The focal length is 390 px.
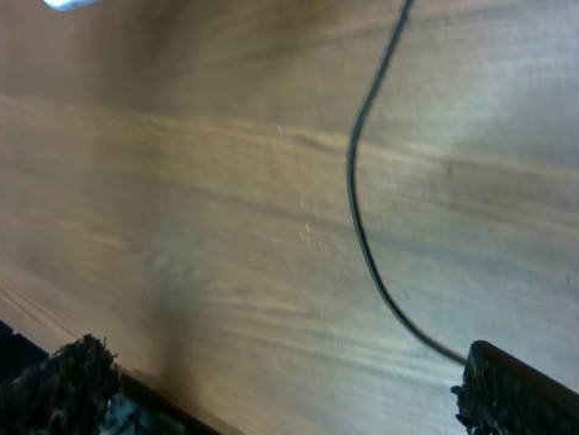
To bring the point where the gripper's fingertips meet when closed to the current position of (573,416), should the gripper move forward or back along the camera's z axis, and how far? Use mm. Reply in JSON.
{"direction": "back", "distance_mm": 35}

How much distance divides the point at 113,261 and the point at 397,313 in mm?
381

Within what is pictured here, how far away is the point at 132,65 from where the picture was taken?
16.81 inches

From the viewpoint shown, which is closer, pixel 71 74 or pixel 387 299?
pixel 387 299

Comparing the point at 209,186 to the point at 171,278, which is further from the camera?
the point at 171,278

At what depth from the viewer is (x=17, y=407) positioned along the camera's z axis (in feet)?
0.204

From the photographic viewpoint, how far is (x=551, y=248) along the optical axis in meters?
0.251

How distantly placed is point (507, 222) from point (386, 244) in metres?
0.087

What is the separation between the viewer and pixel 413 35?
0.881 feet

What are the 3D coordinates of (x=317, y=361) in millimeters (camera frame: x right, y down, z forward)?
(27, 137, 372)

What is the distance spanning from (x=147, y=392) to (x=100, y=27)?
1.533ft

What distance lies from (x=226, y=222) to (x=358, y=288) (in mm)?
150

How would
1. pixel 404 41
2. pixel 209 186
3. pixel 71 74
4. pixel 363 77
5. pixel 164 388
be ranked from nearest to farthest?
pixel 404 41 → pixel 363 77 → pixel 209 186 → pixel 71 74 → pixel 164 388

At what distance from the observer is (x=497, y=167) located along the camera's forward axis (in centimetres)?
25.8

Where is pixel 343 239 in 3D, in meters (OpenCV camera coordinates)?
(0.045, 0.019, 0.331)

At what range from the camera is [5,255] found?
2.315 ft

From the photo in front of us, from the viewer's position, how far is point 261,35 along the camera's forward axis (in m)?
0.332

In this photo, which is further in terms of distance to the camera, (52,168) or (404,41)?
(52,168)

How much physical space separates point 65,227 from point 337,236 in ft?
1.435

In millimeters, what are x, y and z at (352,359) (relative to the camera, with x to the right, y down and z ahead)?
(57, 127, 351)

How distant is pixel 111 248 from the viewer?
51.9 centimetres

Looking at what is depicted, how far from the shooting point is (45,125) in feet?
1.788

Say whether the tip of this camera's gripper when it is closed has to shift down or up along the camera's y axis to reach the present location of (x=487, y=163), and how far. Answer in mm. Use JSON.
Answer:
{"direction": "up", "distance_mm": 70}

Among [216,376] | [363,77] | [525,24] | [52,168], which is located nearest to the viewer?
[525,24]

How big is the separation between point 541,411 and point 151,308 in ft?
1.610

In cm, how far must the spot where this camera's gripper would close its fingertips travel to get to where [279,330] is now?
30.6

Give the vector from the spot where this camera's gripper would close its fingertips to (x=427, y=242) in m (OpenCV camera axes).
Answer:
(0.103, -0.016, 0.198)
